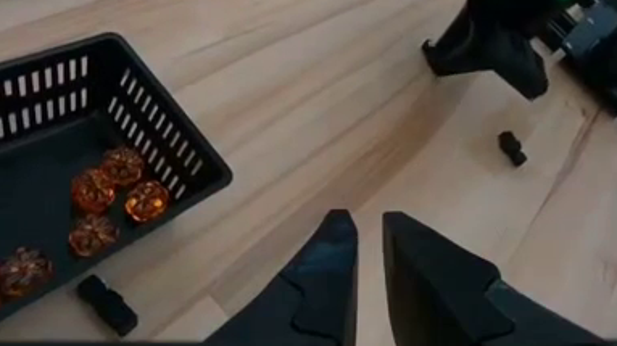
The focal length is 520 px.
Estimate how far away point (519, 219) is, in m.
0.450
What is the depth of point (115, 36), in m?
0.293
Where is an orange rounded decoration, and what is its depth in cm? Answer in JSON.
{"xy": [150, 197], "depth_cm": 29.4}
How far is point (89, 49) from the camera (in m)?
0.286
